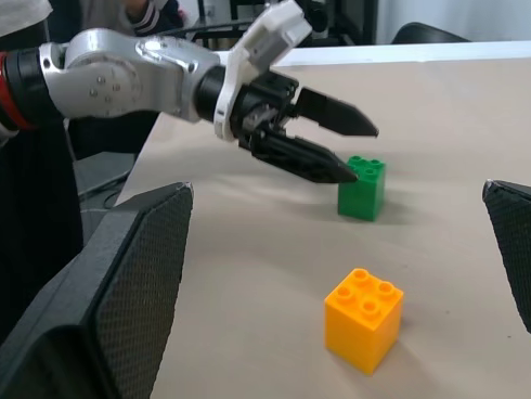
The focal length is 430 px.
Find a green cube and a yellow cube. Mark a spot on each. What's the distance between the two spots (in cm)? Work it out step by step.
Green cube: pixel (360, 188), depth ~ 32.5 cm
Yellow cube: pixel (363, 318), depth ~ 21.1 cm
Gap in the image plane ~ 5.7 cm
Depth gap = 32.5 - 21.1 = 11.4 cm
Distance = sqrt(gap in the image plane**2 + depth gap**2) = sqrt(5.7**2 + 11.4**2) = 12.7 cm
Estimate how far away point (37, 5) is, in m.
0.64
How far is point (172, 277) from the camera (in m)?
0.09
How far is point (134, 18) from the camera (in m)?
0.93
